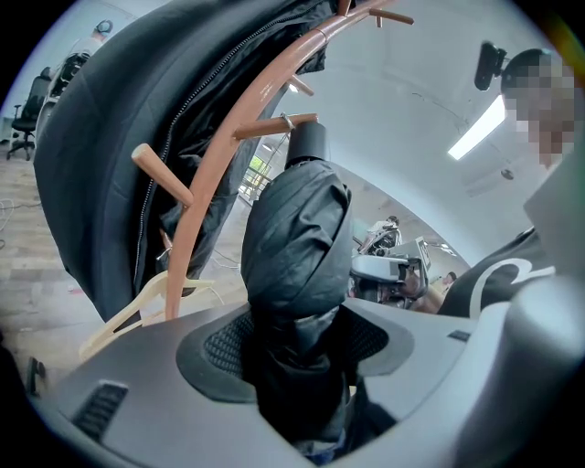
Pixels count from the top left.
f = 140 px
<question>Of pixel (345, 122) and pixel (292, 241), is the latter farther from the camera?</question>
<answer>Nope</answer>
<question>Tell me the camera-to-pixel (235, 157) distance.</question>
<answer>It's 6.7 inches away.</answer>
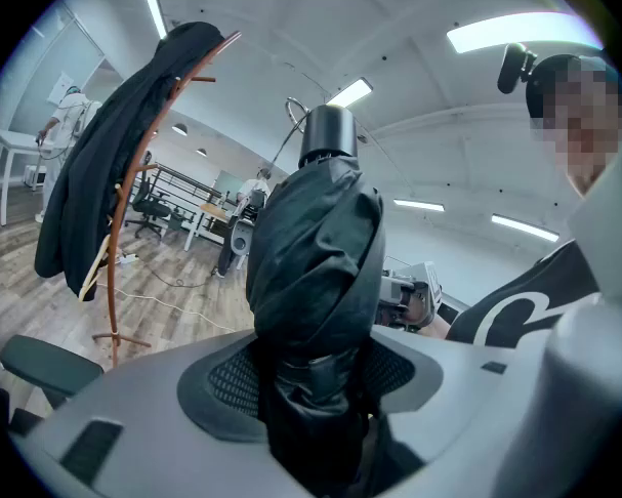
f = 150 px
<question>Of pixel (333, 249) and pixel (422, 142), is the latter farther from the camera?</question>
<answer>Yep</answer>
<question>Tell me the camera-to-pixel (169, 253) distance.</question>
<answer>It's 68.2 inches away.</answer>
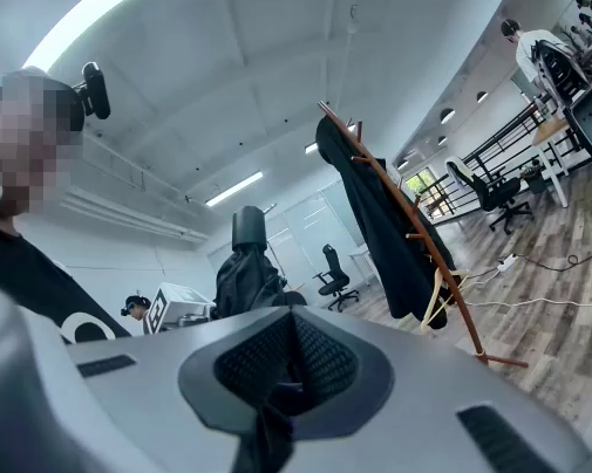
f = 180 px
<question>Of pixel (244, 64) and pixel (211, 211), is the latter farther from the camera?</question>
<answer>Yep</answer>
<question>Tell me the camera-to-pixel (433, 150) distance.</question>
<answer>It's 161.1 inches away.</answer>
